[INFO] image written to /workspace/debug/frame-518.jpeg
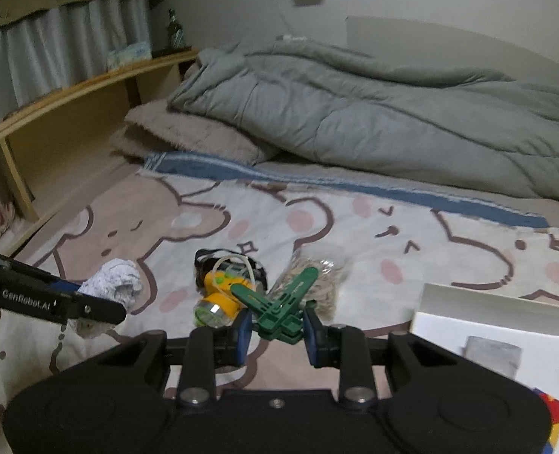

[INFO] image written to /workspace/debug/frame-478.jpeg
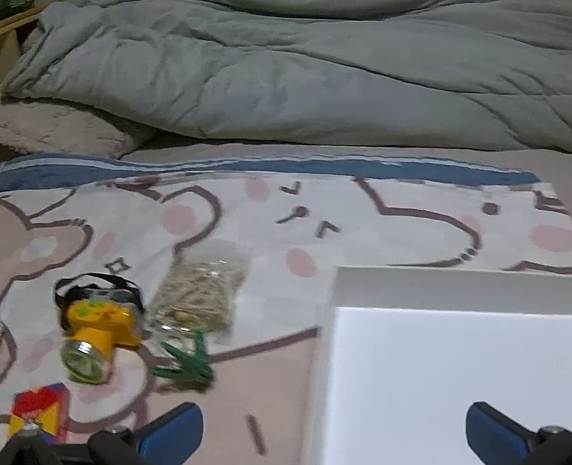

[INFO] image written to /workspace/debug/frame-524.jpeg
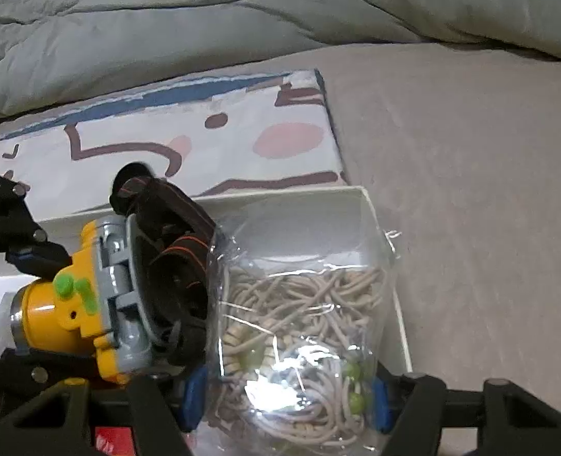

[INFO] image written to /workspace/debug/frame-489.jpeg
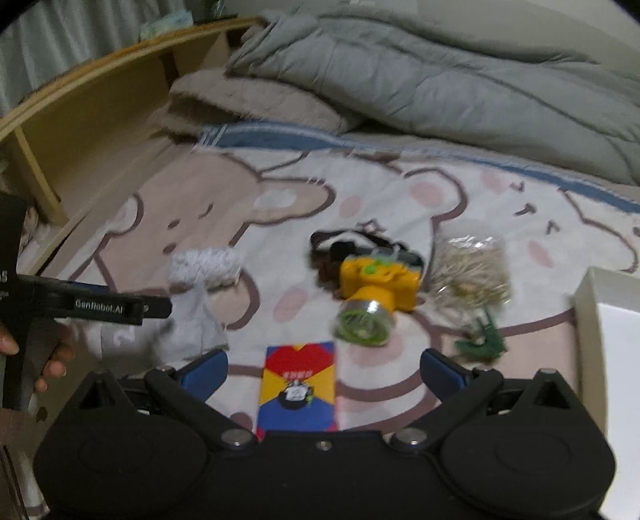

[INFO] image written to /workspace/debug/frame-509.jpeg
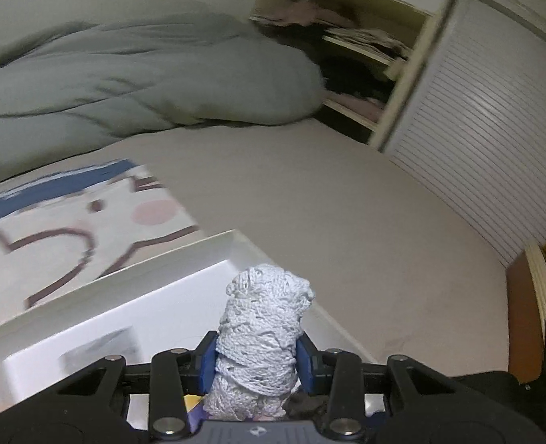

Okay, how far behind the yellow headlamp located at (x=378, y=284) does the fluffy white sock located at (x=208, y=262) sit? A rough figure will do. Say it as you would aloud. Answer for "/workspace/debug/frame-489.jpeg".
five centimetres
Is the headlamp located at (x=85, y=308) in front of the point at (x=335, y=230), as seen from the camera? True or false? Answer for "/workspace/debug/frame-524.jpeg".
true
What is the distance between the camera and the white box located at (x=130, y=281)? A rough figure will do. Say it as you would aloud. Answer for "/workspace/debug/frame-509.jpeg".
twenty-eight centimetres
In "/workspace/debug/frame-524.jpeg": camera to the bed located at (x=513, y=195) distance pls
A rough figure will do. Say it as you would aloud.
twenty-eight centimetres
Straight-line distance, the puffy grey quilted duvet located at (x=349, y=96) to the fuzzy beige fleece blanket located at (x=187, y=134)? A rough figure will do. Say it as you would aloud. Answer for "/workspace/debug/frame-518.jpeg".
forty-four centimetres
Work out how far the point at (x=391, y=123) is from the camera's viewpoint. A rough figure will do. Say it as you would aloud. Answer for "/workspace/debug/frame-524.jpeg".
thirty-eight centimetres
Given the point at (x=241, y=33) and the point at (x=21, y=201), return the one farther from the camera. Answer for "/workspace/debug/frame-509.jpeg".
the point at (x=241, y=33)
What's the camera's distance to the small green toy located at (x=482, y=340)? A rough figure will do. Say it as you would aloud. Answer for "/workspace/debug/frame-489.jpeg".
twenty-one centimetres
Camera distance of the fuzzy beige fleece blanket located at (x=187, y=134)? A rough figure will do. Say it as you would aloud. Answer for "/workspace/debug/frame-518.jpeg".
sixty-six centimetres
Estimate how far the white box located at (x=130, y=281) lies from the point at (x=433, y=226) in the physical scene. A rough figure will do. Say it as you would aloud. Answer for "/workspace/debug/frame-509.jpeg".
seventy-eight centimetres
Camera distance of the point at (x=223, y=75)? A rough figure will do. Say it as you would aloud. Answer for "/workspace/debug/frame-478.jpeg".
seventy centimetres
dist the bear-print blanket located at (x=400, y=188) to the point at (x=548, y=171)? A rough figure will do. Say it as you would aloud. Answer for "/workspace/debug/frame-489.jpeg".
thirty-two centimetres
